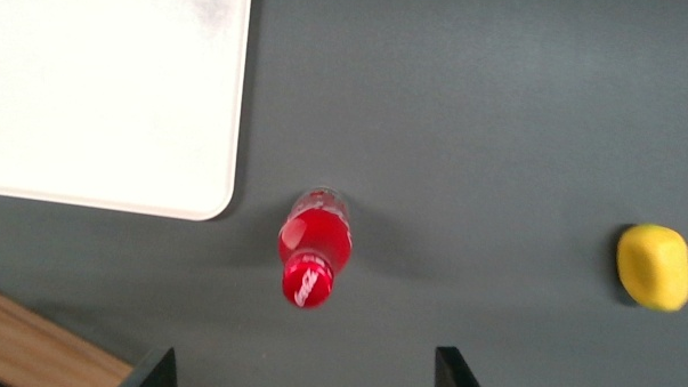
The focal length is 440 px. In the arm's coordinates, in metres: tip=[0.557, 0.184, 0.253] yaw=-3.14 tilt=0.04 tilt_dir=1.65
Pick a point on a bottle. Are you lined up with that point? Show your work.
Bottle: at (314, 241)
Spot straight below the gripper: (310, 277)
Error right in the image ~ 0.001 m
Error up in the image ~ 0.011 m
Image right, in the arm's axes = (cos(yaw), sin(yaw)) = (cos(-3.14), sin(-3.14)) = (-1.000, -0.002)
Image up, in the arm's axes = (-sin(yaw), cos(yaw)) = (0.002, -1.000)
Move = error right * image right + error up * image up = 0.001 * (-1.000, -0.002) + 0.011 * (0.002, -1.000) = (-0.001, -0.011) m
Target = tip + move = (0.557, 0.184) + (-0.001, -0.011) = (0.556, 0.173) m
Distance to move = sqrt((-0.001)**2 + (-0.011)**2) = 0.011 m
Lined up (within 0.02 m)? 0.011 < 0.02, so yes
